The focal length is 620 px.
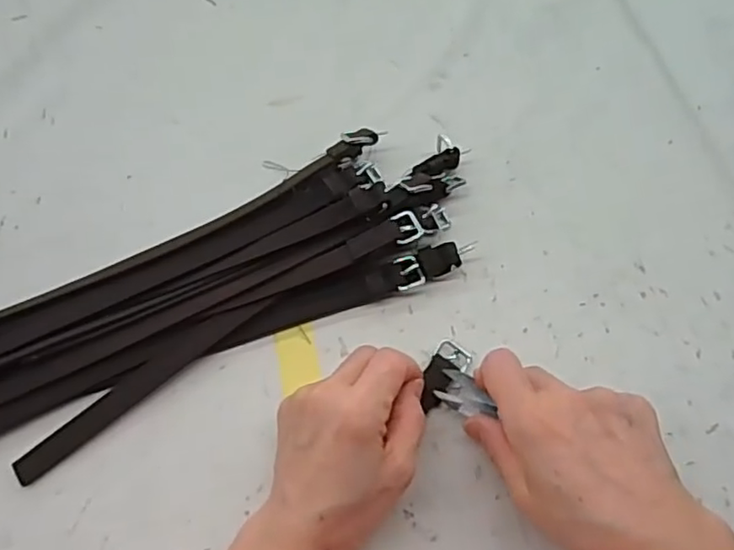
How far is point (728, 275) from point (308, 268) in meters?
0.275

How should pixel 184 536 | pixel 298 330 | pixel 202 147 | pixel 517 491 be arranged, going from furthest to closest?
pixel 202 147, pixel 298 330, pixel 184 536, pixel 517 491

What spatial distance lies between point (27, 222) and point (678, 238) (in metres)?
0.448

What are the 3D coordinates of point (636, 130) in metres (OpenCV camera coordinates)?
(0.203, -0.111, 0.460)

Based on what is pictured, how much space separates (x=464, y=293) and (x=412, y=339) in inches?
1.85

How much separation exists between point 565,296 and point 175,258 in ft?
0.845

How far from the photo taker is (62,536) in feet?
1.132

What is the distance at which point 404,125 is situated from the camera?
46.1 centimetres

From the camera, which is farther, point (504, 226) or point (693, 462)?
point (504, 226)

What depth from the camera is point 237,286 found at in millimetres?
397

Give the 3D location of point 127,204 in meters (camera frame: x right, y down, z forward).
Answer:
(-0.169, -0.052, 0.428)

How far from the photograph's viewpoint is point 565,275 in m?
0.412

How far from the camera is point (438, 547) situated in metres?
0.346

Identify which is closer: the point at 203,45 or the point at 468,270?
the point at 468,270

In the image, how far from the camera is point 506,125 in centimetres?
46.0

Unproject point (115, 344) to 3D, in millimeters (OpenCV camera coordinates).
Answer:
(-153, 40, 380)

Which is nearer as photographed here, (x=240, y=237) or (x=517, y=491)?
(x=517, y=491)

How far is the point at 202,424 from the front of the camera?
0.369 m

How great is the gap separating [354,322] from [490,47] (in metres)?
0.261

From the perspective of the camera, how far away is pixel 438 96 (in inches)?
18.64

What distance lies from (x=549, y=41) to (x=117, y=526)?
45.7 centimetres

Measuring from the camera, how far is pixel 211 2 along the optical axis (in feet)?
1.683

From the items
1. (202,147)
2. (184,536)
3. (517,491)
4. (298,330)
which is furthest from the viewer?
(202,147)
